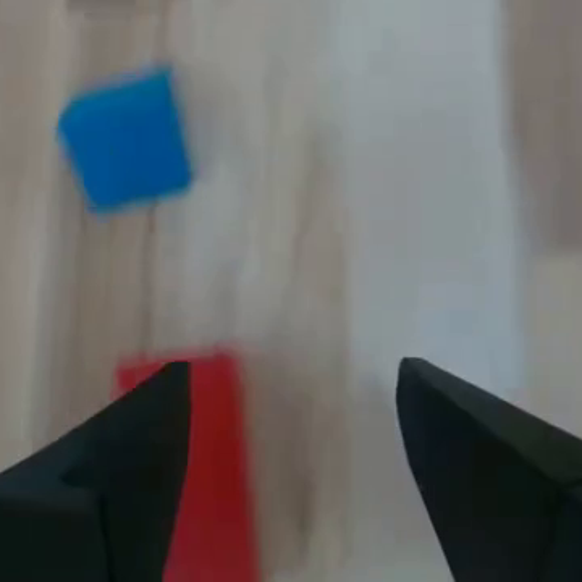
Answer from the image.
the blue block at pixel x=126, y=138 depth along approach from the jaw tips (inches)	2.1
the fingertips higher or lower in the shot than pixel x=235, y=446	higher
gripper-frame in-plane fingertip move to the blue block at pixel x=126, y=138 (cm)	left 4.4 and up 4.6
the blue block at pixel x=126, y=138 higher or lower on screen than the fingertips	higher
